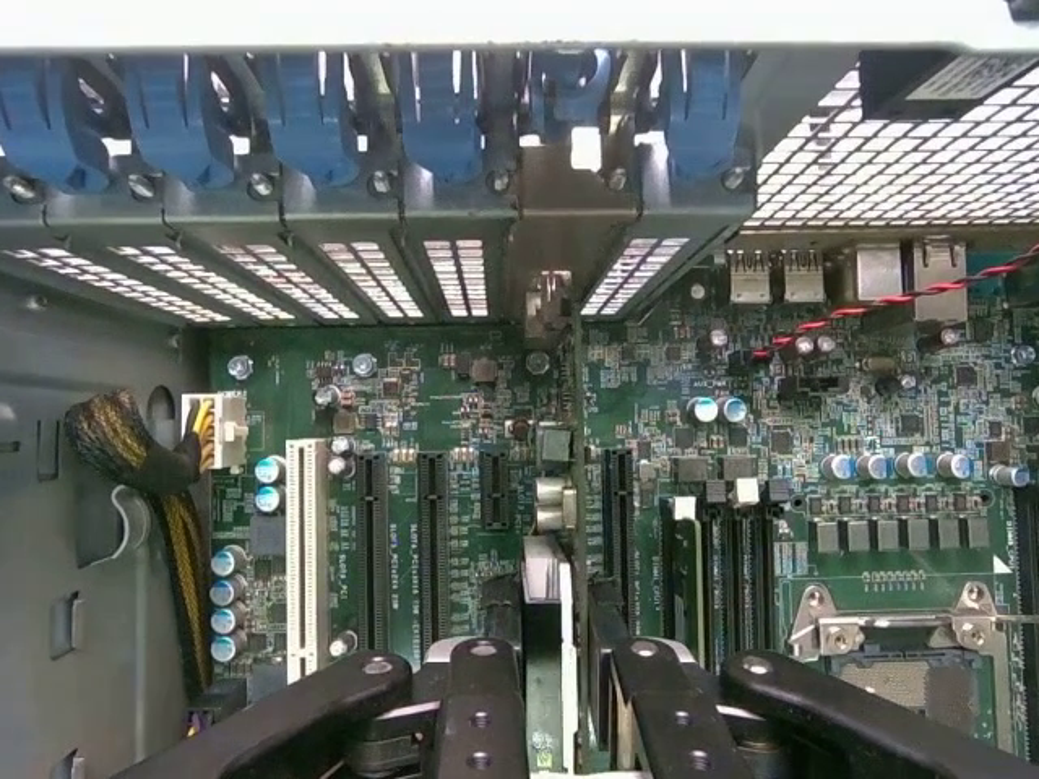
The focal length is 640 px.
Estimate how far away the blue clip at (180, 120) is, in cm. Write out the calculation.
True size ≈ 1.3 cm
Edges: (133, 131), (221, 111)
Size in pixels = √((221 − 133)² + (131 − 111)²) = 90 px
Distance from the camera = focal length × true size ÷ size in pixels = 640 × 1.3 ÷ 90 = 9.2 cm
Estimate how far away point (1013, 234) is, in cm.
19.4
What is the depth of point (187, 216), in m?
0.108
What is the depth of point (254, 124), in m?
0.105
